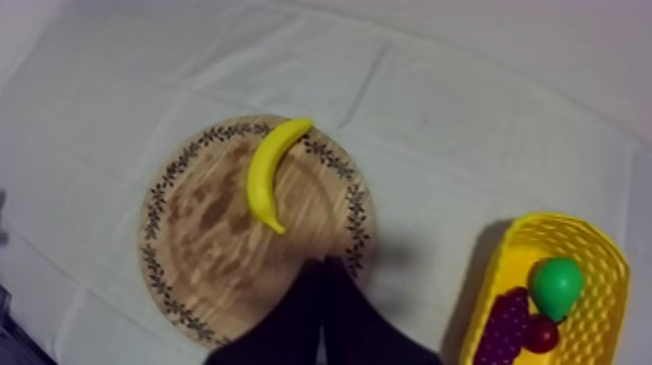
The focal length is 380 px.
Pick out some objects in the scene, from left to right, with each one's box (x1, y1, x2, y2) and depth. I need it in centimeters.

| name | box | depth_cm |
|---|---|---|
| round wooden plate | [138, 116, 374, 348] | 44.2 |
| yellow banana | [246, 118, 312, 235] | 43.9 |
| yellow basket | [460, 213, 630, 365] | 35.2 |
| red toy fruit | [473, 287, 529, 365] | 36.4 |
| red toy fruit | [525, 315, 560, 353] | 36.7 |
| green toy fruit | [531, 258, 583, 322] | 37.5 |

